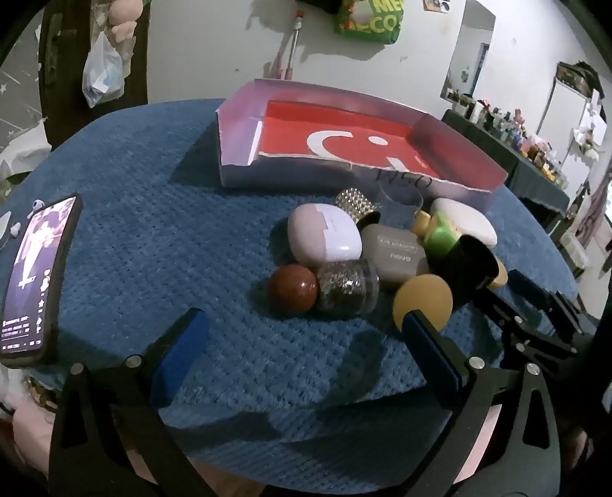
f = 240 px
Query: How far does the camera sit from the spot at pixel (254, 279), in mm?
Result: 135 millimeters
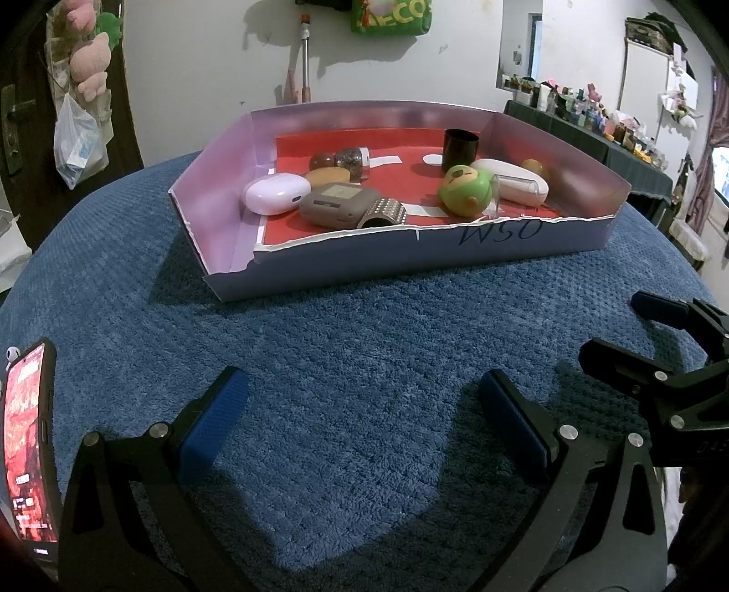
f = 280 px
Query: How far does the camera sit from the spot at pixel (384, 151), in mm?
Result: 296 millimeters
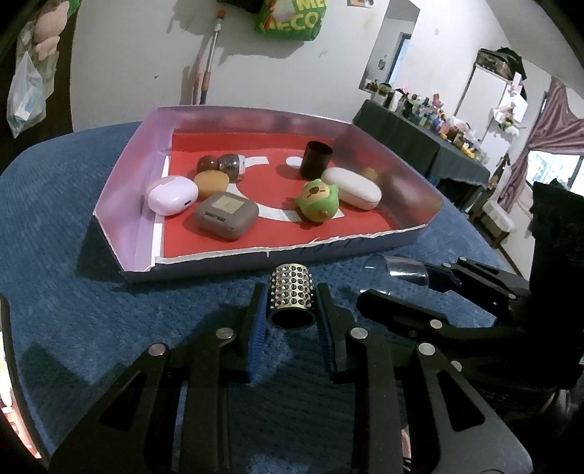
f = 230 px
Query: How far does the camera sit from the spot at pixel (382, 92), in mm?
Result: 1248 millimeters
